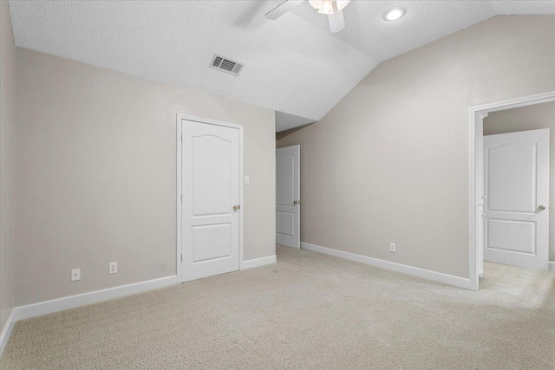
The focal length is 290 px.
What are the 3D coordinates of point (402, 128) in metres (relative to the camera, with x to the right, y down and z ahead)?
(1.71, -0.77, 3.89)

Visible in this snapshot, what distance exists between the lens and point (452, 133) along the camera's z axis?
3.42 metres

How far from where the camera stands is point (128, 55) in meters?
2.94

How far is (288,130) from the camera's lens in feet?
18.9

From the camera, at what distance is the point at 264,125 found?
430 cm

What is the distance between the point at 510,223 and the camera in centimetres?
427

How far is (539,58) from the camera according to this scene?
283 cm

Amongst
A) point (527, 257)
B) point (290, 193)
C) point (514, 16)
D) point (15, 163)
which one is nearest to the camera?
point (15, 163)

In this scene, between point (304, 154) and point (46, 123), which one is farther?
point (304, 154)

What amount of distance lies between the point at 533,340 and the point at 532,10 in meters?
3.02

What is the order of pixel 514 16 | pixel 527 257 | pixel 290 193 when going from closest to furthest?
1. pixel 514 16
2. pixel 527 257
3. pixel 290 193

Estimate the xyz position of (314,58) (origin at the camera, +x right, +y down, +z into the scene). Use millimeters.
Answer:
(482, -1656, 3729)

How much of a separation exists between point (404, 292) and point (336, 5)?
2907 millimetres

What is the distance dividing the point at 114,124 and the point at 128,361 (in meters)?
2.27

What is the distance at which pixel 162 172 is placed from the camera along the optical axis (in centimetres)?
335

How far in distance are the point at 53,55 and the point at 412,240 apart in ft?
14.8

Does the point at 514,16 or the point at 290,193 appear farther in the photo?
the point at 290,193

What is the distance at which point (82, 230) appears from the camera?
112 inches

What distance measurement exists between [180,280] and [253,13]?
3.10 m

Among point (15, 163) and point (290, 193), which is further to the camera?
point (290, 193)

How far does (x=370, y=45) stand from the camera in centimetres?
368

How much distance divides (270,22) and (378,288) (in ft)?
10.4

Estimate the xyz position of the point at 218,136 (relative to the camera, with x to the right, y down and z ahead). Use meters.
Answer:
(-0.80, -0.65, 3.82)
